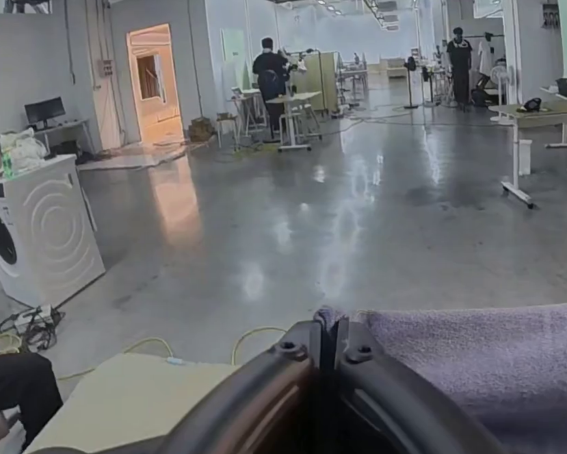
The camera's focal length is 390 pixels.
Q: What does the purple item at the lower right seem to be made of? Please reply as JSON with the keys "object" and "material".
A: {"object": "purple item at the lower right", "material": "fabric"}
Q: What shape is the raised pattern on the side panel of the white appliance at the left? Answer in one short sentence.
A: The raised pattern is made of round, concentric circles.
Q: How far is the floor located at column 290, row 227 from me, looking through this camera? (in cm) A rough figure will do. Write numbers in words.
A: Three hundred four centimetres
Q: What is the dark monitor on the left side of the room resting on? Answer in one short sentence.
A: The monitor is on a desk against the wall.
